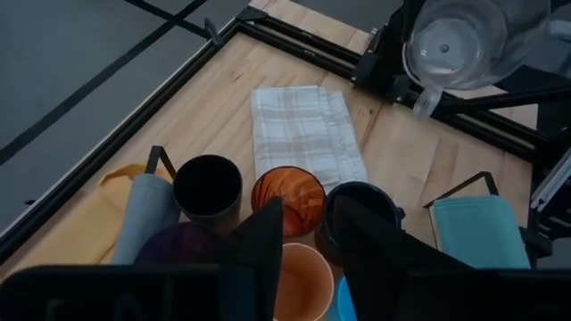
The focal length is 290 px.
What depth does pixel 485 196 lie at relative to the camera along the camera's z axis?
347mm

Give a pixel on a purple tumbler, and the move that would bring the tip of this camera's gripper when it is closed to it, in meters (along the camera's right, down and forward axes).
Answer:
(179, 245), offset (-0.113, 0.060, 0.166)

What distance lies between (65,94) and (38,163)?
44.5 centimetres

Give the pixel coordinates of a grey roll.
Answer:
[144, 214]

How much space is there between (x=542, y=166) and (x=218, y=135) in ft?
2.131

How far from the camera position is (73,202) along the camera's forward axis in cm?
46.9

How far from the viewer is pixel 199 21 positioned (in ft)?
6.603

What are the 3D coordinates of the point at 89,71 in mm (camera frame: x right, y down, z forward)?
(-1179, -547, 1705)

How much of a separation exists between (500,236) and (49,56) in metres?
2.320

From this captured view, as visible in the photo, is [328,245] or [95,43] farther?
[95,43]

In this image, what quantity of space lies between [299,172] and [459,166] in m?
0.393

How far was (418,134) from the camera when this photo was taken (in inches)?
23.96

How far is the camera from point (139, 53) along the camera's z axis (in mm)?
1815

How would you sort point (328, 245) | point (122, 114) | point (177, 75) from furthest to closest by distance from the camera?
1. point (122, 114)
2. point (177, 75)
3. point (328, 245)

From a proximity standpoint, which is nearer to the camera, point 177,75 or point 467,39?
point 467,39

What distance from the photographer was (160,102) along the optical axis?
57.4 centimetres

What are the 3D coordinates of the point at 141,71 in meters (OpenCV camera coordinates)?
(-0.883, -0.554, 1.736)

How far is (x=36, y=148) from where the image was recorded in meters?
1.425

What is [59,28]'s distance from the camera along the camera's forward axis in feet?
6.107
